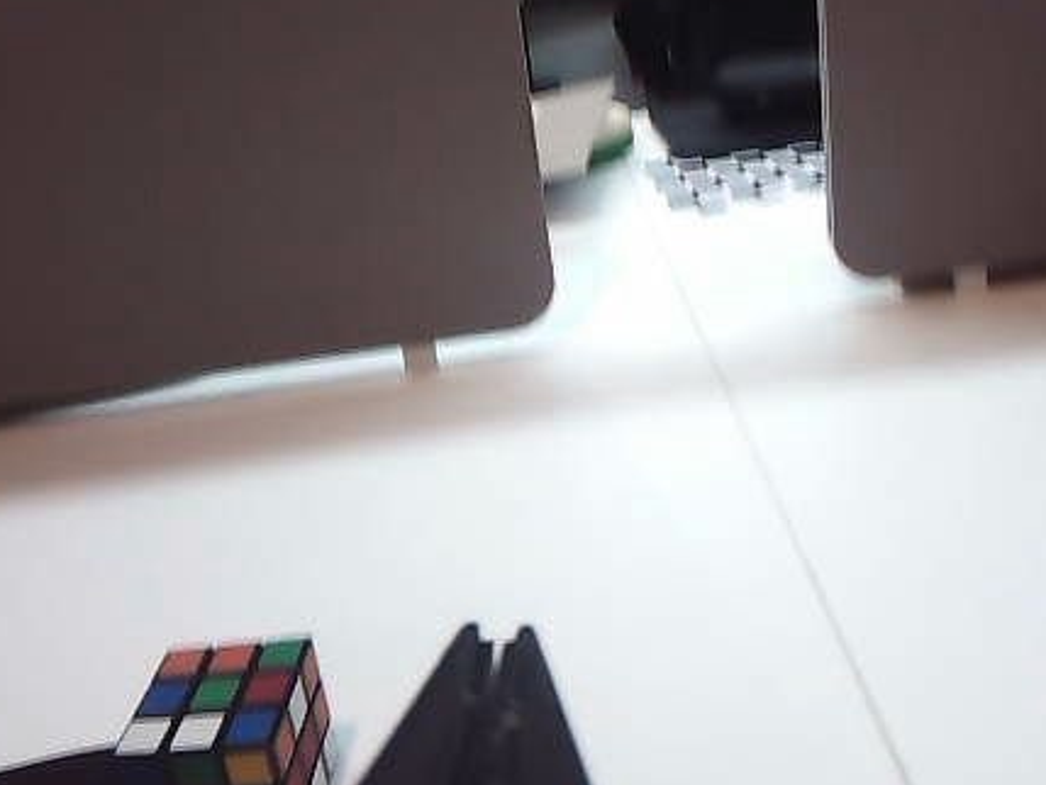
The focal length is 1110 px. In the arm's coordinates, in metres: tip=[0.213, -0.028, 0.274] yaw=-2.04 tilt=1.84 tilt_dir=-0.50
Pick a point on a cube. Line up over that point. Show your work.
Cube: at (230, 730)
Where the gripper would land: below the picture
Error right in the picture ≈ -0.150 m
Error up in the picture ≈ 0.240 m
Picture right, in the arm's axes = (cos(yaw), sin(yaw)) = (cos(-2.04), sin(-2.04)) = (-0.452, -0.892)
Picture up, in the arm's axes = (-sin(yaw), cos(yaw)) = (0.892, -0.452)
Move = error right · picture right + error up · picture up = -0.150 · (-0.452, -0.892) + 0.240 · (0.892, -0.452) = (0.282, 0.025) m
New position = tip + move = (0.213, -0.028) + (0.282, 0.025) = (0.495, -0.003) m
Length of the move = √(0.282² + 0.025²) = 0.283 m
Lined up to begin with (within 0.02 m)? 0.283 ≥ 0.02, so no
